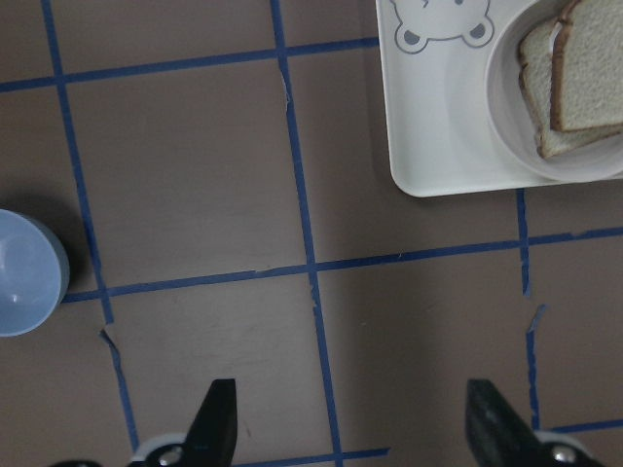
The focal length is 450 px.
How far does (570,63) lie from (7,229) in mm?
597

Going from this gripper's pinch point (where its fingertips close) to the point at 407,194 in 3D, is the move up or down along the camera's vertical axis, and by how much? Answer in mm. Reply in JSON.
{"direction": "up", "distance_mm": 104}

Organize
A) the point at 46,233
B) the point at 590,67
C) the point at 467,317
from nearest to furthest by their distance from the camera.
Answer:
1. the point at 590,67
2. the point at 46,233
3. the point at 467,317

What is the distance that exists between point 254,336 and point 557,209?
0.373 metres

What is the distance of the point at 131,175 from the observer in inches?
20.03

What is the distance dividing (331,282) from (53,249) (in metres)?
0.302

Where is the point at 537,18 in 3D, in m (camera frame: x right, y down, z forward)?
(0.217, -0.210, 0.436)

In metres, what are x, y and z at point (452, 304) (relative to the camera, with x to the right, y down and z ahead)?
(0.161, 0.080, 0.527)

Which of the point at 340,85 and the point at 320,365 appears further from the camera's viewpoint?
the point at 320,365

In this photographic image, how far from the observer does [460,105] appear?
0.496m

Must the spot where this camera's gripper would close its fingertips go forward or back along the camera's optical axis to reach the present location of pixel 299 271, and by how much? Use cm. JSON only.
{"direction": "forward", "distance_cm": 35.6}

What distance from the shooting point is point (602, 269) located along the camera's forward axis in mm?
505

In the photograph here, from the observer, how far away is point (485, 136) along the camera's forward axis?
498 millimetres

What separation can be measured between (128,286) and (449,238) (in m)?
0.371

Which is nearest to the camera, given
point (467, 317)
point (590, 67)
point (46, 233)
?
point (590, 67)

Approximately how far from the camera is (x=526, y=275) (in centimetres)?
51.3

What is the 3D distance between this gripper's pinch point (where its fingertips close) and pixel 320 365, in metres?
0.389

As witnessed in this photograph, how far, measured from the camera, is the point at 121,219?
1.681ft

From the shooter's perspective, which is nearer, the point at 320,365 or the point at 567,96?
the point at 567,96

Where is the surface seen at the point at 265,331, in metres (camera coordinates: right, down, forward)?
(-0.058, 0.114, 0.535)

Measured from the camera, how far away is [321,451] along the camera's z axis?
55.1 cm

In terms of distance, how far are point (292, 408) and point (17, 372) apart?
330 mm

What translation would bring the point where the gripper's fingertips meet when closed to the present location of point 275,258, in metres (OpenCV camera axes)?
(-0.056, -0.031, 0.357)

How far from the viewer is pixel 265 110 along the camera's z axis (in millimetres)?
499

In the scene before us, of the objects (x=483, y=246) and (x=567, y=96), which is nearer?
(x=567, y=96)

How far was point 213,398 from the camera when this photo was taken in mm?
135

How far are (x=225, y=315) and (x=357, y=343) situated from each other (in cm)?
16.0
